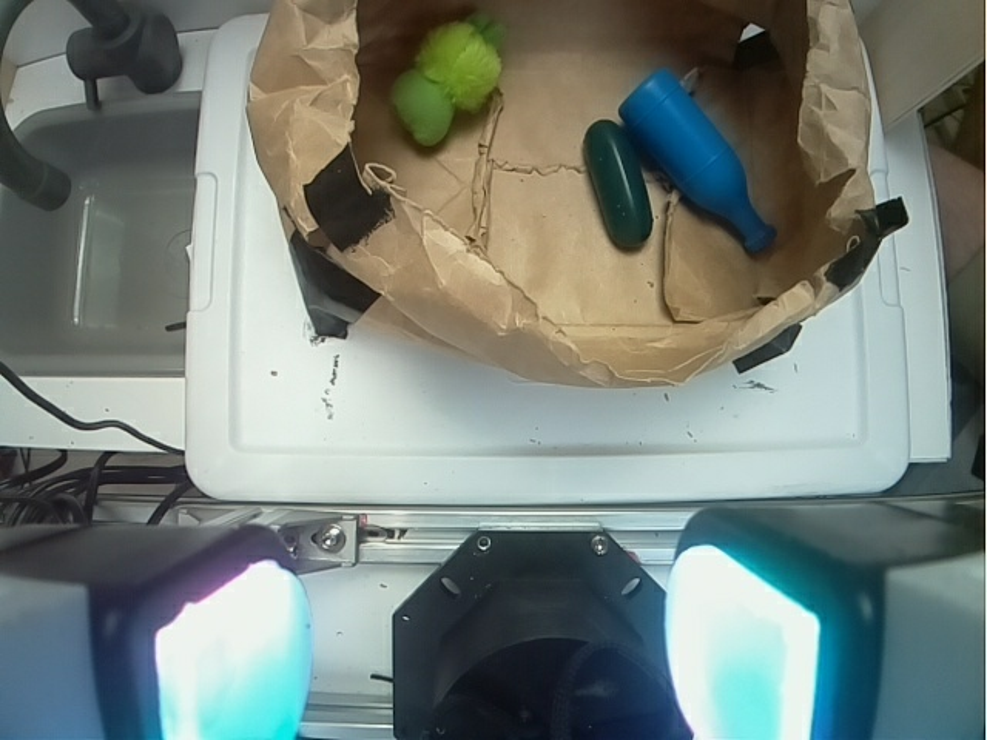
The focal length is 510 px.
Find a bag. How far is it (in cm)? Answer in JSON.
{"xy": [511, 326], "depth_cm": 16.4}
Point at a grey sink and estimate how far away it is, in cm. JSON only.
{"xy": [94, 247], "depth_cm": 37.8}
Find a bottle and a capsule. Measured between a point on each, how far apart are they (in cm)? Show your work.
Bottle: at (696, 154), depth ≈ 25.9 cm
Capsule: at (619, 185), depth ≈ 27.3 cm
Offset across the image ≈ 3.9 cm
Depth offset = 27.3 - 25.9 = 1.4 cm
Distance = √(offset across the image² + depth offset²) = √(3.9² + 1.4²) = 4.1 cm
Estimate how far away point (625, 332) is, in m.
0.280
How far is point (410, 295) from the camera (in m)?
0.174
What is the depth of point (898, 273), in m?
0.281
